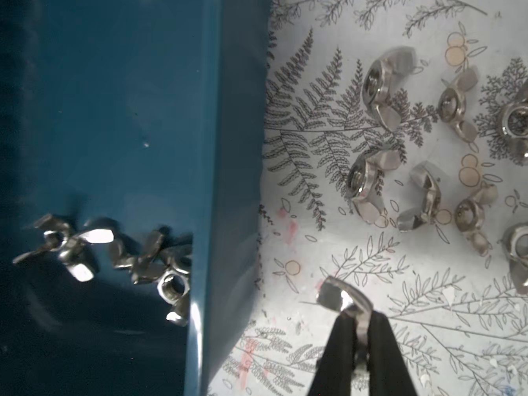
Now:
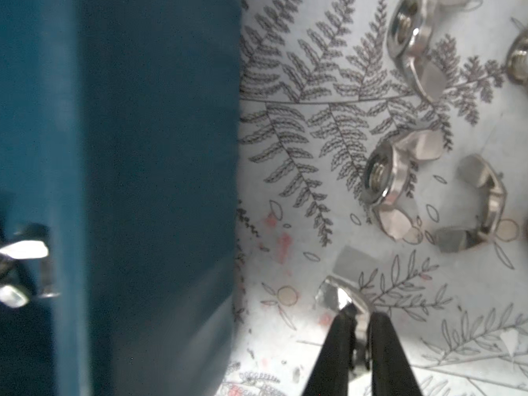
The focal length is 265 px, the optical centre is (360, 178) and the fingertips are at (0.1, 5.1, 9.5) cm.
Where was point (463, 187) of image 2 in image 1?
[413, 188]
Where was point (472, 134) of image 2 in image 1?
[419, 152]
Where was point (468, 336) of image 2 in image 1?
[420, 293]
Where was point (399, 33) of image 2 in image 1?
[369, 89]
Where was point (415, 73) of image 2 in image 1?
[379, 114]
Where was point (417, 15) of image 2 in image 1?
[379, 79]
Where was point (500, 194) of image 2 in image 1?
[434, 191]
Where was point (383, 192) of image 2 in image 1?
[359, 189]
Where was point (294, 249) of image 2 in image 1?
[298, 233]
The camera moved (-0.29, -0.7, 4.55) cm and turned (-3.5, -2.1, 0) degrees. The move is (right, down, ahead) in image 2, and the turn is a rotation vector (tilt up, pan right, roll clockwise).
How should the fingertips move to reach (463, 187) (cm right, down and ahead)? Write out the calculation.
Match in image 1: (413, 188)
Lens distortion: small
Without the rotation = (413, 188) rotated by (3.5, 2.1, 0) degrees = (423, 172)
Parallax in x = 423 - 463 = -40 px
Pixels from centre = 423 - 360 = 63 px
Depth = (focal length × move right - pixels from centre × move ahead) / parallax = (265 × (-0.29) - 63 × 4.55) / (-40) = (-76.85 - 286.65) / (-40) = -363.5 / (-40) = 9.1 cm
Right of the camera = (x - centre x) × depth / focal length = (463 - 360) × 9.1 / 265 = 3.5 cm
Down from the camera = (y - centre y) × depth / focal length = (187 - 178) × 9.1 / 265 = 0.3 cm
Offset = (right, down, depth) - fingertips = (3.5, 0.3, 9.1) - (0.1, 5.1, 9.5) = (3.4, -4.8, -0.4) cm
If I closed now, would that point be between the fingertips? no
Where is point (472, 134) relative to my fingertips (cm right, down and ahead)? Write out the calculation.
Match in image 1: (419, 152)
Lens distortion: small
Without the rotation = (419, 152) rotated by (3.5, 2.1, 0) degrees = (430, 135)
Parallax in x = 430 - 472 = -42 px
Pixels from centre = 430 - 360 = 70 px
Depth = (focal length × move right - pixels from centre × move ahead) / parallax = (265 × (-0.29) - 70 × 4.55) / (-42) = (-76.85 - 318.5) / (-42) = -395.35 / (-42) = 9.4 cm
Right of the camera = (x - centre x) × depth / focal length = (472 - 360) × 9.4 / 265 = 4.0 cm
Down from the camera = (y - centre y) × depth / focal length = (134 - 178) × 9.4 / 265 = -1.6 cm
Offset = (right, down, depth) - fingertips = (4.0, -1.6, 9.4) - (0.1, 5.1, 9.5) = (3.9, -6.7, -0.1) cm
If I closed now, would that point be between the fingertips? no
